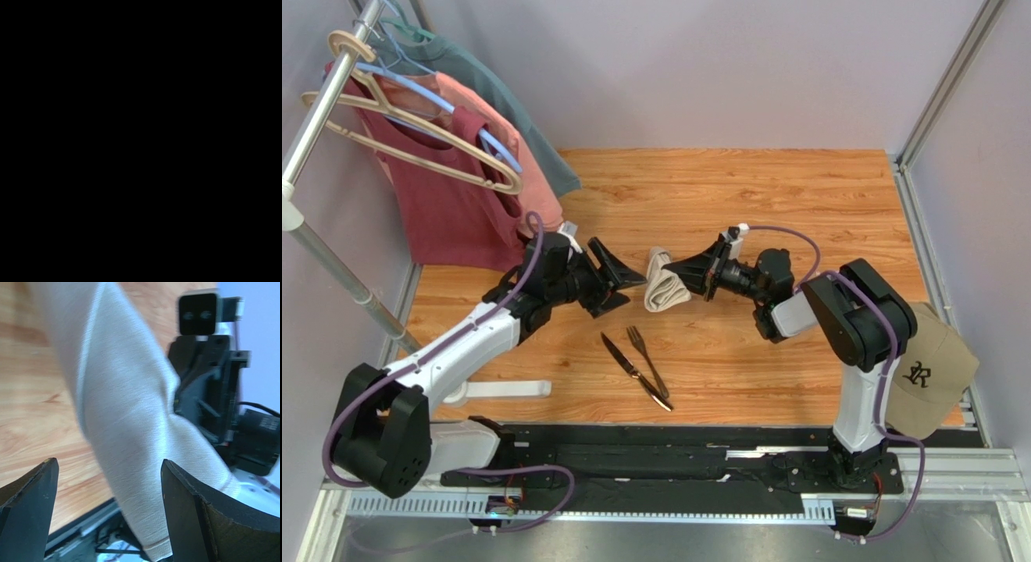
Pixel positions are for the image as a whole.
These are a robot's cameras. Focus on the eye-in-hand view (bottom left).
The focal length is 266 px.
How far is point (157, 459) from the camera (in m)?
0.166
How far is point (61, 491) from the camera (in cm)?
37.6
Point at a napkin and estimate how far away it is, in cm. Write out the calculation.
Pixel: (133, 416)
Endpoints: (81, 429), (176, 375)
Size in pixels = sqrt((176 - 81)**2 + (429 - 375)**2) = 109 px
Physical size ~ 7.6 cm
Distance from the camera = focal length * physical size / size in pixels = 266 * 7.6 / 109 = 18.5 cm
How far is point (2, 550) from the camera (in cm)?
7.3
